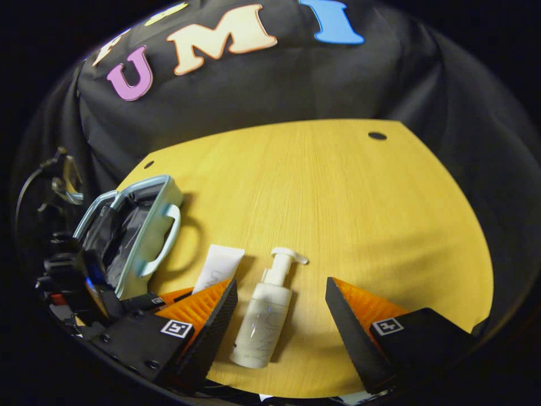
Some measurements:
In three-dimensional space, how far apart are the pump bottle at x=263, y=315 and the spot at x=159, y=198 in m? 0.278m
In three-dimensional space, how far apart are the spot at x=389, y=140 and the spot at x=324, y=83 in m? 0.297m
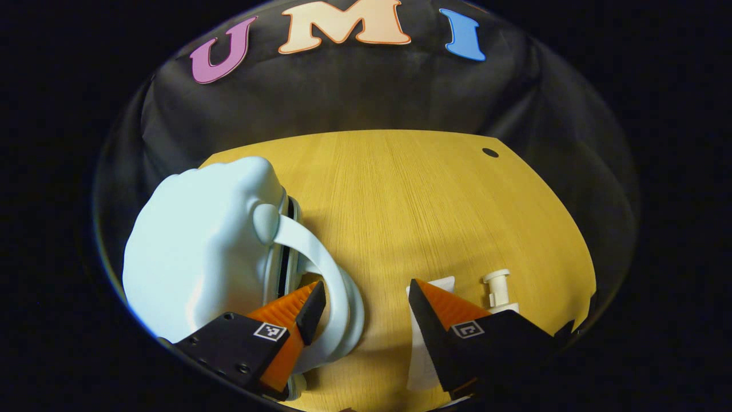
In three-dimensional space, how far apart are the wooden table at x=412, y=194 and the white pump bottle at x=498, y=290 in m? 0.236m
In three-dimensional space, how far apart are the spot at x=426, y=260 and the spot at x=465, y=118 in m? 0.572m
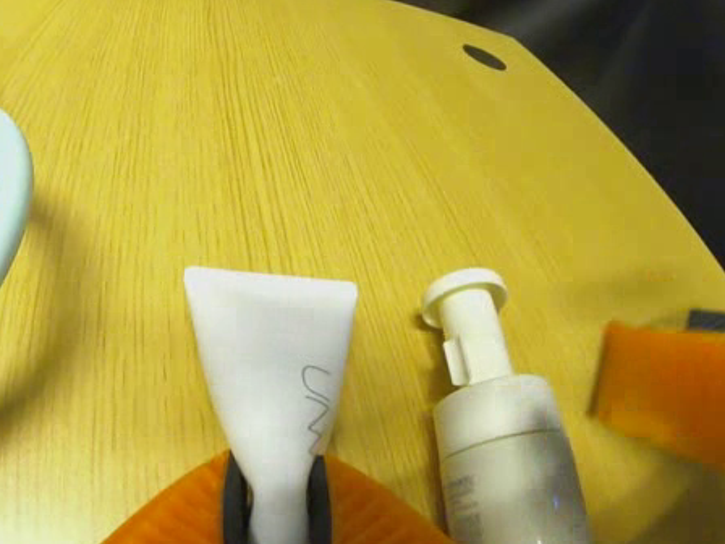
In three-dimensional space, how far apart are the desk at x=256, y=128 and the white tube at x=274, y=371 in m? 0.191m
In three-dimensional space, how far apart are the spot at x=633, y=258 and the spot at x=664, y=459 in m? 0.178m
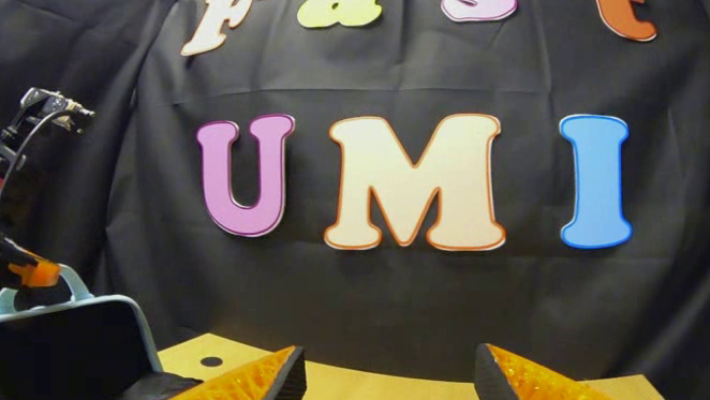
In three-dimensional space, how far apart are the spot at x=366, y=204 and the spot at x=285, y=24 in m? 0.634m
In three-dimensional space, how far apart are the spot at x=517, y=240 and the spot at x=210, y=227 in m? 0.730m
